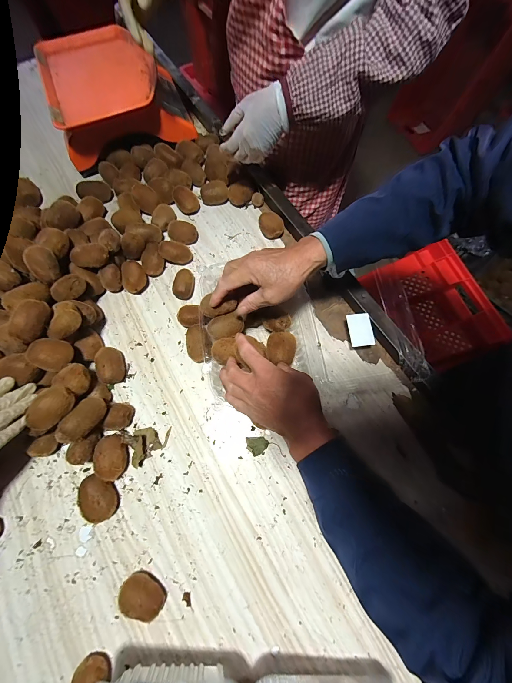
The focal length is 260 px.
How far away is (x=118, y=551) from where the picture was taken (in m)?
0.391

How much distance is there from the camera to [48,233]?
46.9 cm

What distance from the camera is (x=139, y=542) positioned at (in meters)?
0.393

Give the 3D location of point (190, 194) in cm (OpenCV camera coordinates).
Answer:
(-14.4, -32.5, 57.2)

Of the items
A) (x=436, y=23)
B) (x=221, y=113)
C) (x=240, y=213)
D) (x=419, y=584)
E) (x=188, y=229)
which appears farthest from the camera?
(x=221, y=113)

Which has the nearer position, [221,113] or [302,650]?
[302,650]

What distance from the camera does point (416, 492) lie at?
0.415 m

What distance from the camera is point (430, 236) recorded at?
332 millimetres

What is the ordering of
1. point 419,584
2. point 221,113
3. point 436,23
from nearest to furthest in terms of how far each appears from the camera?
point 419,584, point 436,23, point 221,113

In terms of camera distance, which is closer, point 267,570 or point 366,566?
point 366,566

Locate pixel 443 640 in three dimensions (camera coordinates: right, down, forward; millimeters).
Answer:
(142, 226, 196)

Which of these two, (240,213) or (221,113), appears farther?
(221,113)

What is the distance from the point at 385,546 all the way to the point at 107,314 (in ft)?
1.827

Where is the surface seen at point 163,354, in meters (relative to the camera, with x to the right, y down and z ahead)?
(-0.174, 0.024, 0.488)

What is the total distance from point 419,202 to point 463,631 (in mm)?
400

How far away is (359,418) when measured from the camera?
439 mm

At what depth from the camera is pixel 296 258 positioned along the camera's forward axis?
0.344 meters

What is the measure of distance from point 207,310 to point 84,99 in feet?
1.856

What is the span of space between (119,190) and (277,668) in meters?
0.888

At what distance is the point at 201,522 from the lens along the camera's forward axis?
398 mm

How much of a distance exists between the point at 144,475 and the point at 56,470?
15.1 centimetres

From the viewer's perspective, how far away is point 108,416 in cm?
42.0

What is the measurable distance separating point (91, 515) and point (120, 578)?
0.102 m
